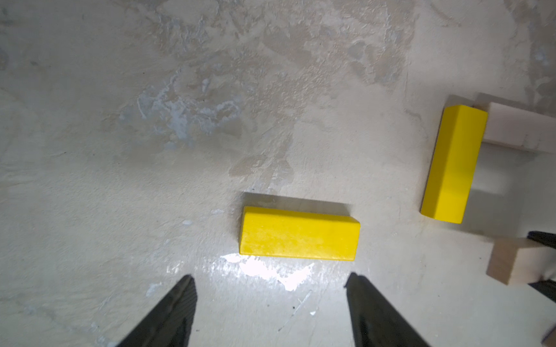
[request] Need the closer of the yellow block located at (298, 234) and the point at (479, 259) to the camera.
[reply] The yellow block located at (298, 234)
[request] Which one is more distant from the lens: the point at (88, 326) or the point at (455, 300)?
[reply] The point at (455, 300)
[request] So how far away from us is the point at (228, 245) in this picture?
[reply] 17.0 cm
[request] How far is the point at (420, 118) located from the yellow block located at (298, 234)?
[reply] 14.0 cm
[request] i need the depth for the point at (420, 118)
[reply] 18.5 cm
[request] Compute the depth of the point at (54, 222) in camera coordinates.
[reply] 14.5 cm
